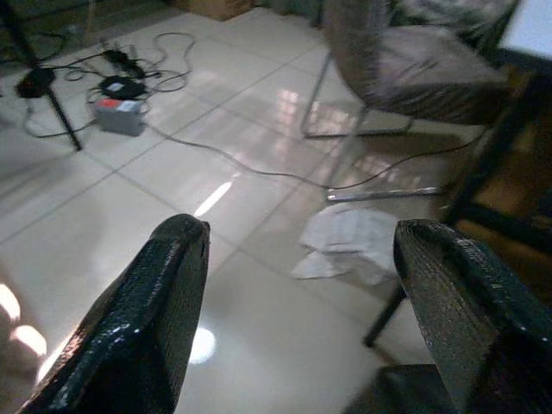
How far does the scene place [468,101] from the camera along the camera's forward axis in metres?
0.910

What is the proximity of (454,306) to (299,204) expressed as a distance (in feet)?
3.472

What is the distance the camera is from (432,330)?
8.3 cm

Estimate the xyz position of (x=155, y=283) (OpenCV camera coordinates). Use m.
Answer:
(-0.022, 0.015, 0.065)

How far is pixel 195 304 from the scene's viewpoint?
88 millimetres

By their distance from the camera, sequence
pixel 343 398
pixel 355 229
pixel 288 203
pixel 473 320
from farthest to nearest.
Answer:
pixel 288 203, pixel 355 229, pixel 343 398, pixel 473 320

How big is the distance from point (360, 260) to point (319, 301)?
0.155 meters

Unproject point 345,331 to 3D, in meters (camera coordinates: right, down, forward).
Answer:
(0.171, 0.315, 0.863)

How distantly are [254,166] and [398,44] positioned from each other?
1.930 feet

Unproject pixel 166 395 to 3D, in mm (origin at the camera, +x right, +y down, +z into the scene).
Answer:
(-22, 38, 69)

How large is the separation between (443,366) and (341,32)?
2.954 feet

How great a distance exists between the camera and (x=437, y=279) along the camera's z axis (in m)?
0.078

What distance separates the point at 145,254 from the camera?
7.3cm

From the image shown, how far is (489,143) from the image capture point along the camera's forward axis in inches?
17.07

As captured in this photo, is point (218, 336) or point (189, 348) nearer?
point (189, 348)

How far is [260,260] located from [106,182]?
1.949ft

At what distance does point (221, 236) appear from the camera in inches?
40.44

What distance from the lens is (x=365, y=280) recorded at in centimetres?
94.5

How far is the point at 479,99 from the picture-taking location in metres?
0.912

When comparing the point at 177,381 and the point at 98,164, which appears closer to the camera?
the point at 177,381

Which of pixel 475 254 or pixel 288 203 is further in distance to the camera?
pixel 288 203

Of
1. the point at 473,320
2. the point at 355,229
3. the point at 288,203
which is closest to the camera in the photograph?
the point at 473,320

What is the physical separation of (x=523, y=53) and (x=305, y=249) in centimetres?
76.2
